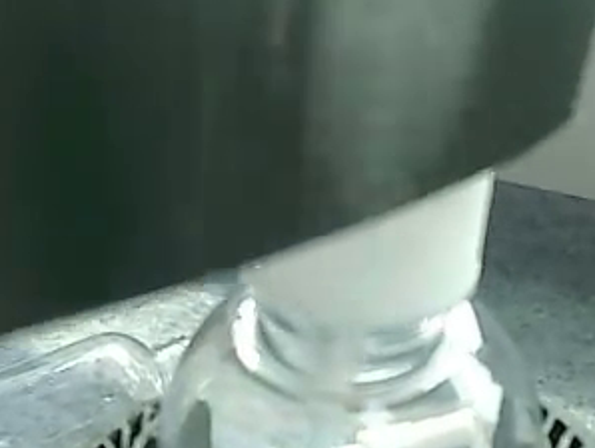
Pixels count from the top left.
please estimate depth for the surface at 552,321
approx. 0.381 m
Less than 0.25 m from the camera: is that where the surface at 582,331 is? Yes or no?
no
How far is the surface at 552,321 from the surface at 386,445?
approx. 0.298 m
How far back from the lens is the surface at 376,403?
approx. 0.100 m
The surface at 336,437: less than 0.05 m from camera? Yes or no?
no
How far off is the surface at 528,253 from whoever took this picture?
approx. 0.432 m
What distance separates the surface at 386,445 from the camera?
approx. 0.101 m
